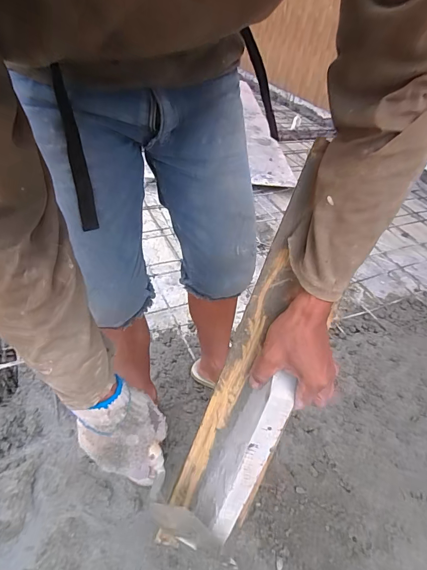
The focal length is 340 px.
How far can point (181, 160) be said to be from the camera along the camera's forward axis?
1.731ft

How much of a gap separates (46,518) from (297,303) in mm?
732

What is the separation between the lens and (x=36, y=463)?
0.800 metres

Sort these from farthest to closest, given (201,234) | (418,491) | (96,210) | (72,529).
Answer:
1. (418,491)
2. (72,529)
3. (201,234)
4. (96,210)

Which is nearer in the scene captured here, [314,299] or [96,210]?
[314,299]

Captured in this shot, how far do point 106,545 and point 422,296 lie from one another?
4.990 ft

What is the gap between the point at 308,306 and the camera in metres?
0.370

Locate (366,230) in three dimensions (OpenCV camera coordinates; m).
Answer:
(0.153, -0.055, 0.345)

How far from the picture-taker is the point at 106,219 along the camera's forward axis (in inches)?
20.64

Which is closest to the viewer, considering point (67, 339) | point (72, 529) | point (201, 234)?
point (67, 339)

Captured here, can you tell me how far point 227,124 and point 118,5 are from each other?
28.4cm

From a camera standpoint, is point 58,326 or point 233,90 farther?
point 233,90

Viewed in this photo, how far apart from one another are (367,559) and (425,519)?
0.181 meters

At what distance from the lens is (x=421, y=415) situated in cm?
103.0

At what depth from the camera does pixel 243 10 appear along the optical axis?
0.306 metres

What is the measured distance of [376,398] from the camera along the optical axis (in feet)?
3.513

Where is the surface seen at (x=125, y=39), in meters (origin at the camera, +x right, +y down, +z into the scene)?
(-0.084, -0.234, 0.329)

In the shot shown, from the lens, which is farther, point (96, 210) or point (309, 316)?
point (96, 210)

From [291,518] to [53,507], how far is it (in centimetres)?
51.7

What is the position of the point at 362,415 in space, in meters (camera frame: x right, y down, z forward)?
(0.436, 0.381, 1.008)

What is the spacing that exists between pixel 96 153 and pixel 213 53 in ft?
0.664

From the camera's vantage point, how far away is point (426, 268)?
1709mm

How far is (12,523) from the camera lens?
0.707m
